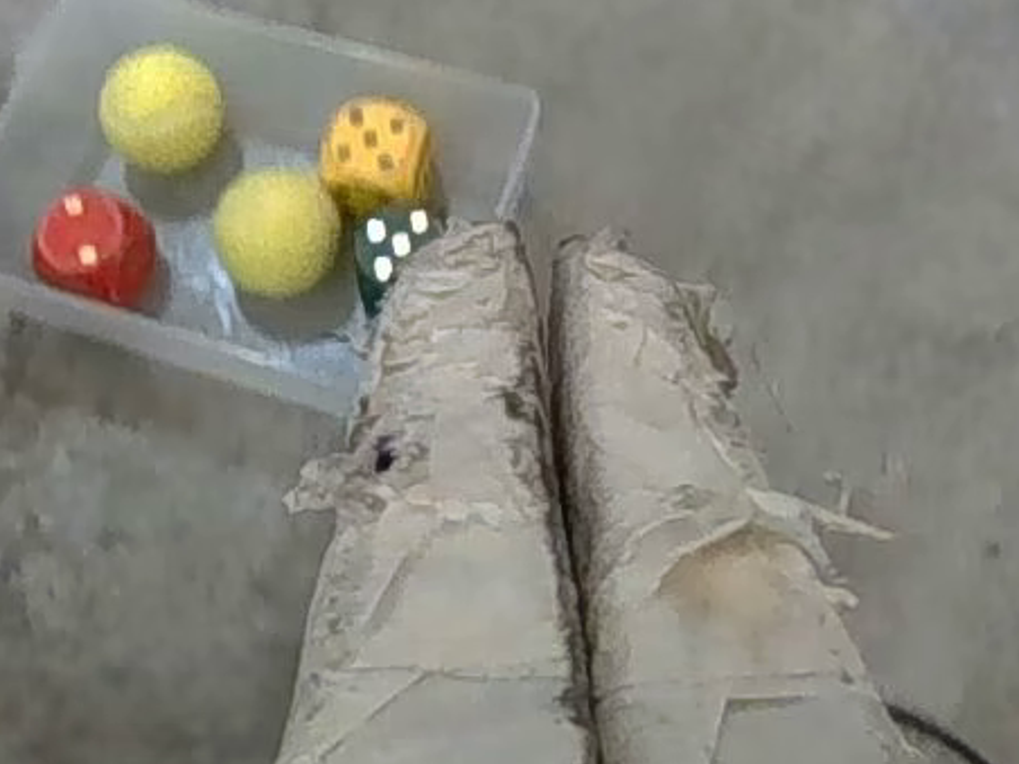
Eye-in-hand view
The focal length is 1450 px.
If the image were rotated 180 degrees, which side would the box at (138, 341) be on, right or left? right
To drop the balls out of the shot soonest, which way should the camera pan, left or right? right
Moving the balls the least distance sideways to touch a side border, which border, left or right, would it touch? left
